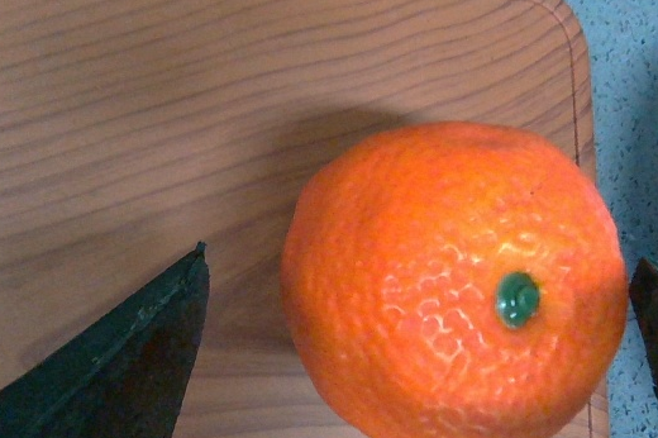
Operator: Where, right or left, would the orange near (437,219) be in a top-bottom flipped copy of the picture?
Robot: Right.
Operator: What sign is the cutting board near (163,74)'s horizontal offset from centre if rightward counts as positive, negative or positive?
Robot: Negative.
